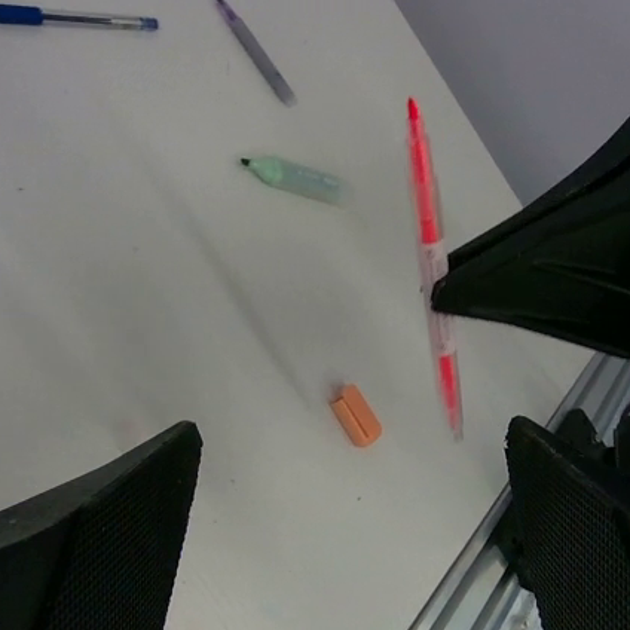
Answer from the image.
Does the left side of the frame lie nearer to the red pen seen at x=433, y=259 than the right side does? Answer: No.
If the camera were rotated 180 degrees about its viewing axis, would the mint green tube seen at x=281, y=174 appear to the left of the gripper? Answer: No.
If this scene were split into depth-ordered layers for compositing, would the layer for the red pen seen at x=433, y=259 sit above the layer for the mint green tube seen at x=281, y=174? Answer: Yes.
